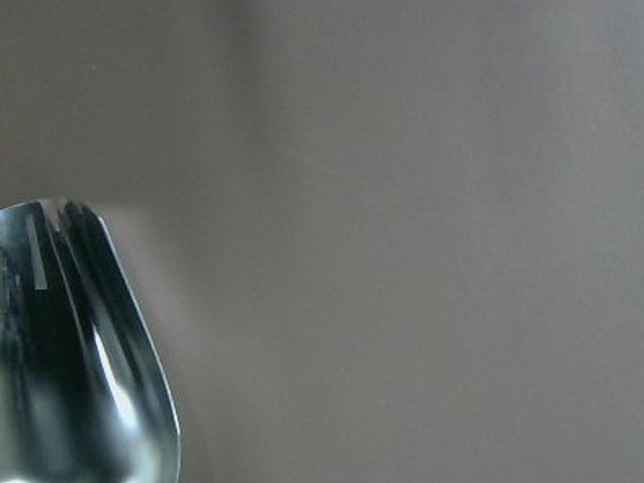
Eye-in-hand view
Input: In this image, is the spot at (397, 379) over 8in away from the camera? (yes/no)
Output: yes
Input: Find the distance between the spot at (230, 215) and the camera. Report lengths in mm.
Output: 315mm
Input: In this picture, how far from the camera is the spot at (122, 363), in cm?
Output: 29.6cm
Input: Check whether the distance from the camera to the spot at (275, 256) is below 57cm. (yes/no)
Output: yes
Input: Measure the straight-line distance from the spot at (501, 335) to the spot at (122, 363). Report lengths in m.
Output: 0.153m
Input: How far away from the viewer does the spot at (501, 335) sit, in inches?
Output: 12.3in
